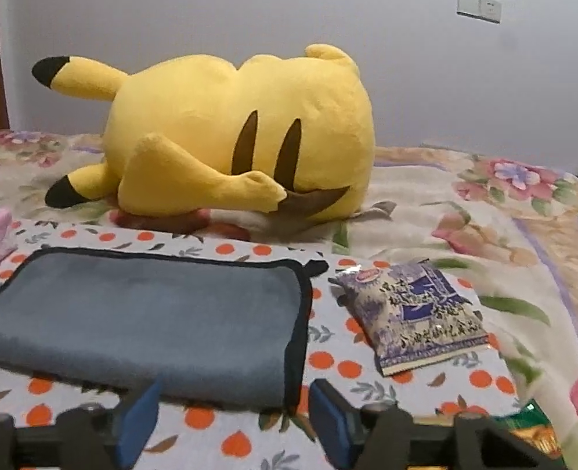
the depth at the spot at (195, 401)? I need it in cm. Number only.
27.7
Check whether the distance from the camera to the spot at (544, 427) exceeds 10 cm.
Yes
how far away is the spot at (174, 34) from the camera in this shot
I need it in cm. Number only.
145.6
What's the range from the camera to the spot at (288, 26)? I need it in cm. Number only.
141.3
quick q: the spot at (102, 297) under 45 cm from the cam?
Yes
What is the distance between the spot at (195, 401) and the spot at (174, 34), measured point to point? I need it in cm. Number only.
151.1
